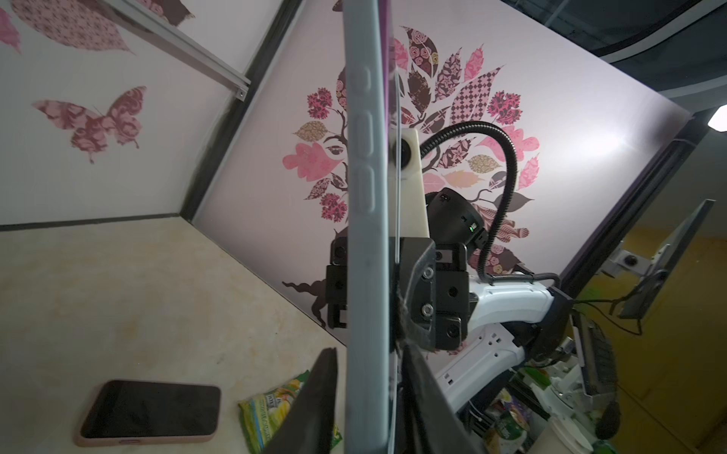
From the viewpoint of this photo, the spot at pixel 600,254 is 63.2 centimeters away.
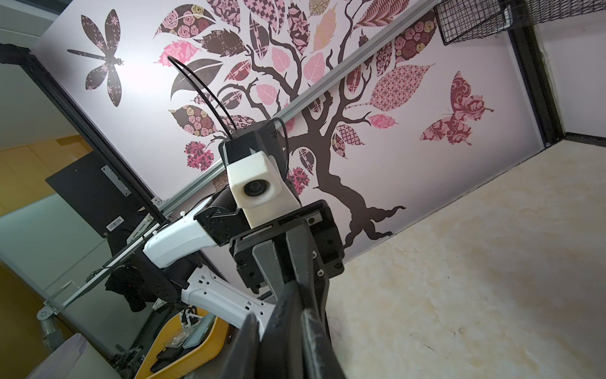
From the viewpoint of this photo, the spot at pixel 447,122 is 70.4 centimeters away.
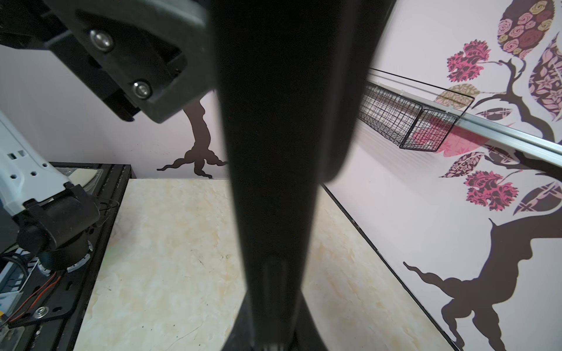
From the viewpoint of this photo, the spot at pixel 337,294 is 46.9 centimeters away.
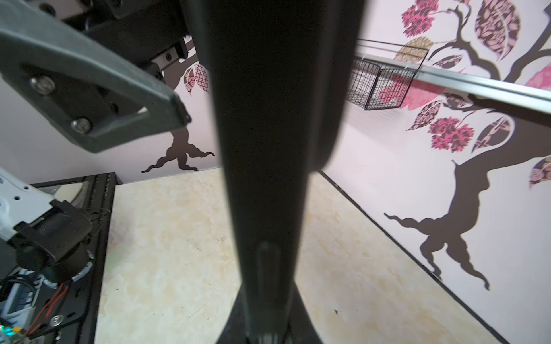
From the viewpoint of this photo, the spot at pixel 463,183 is 46.3 centimeters away.
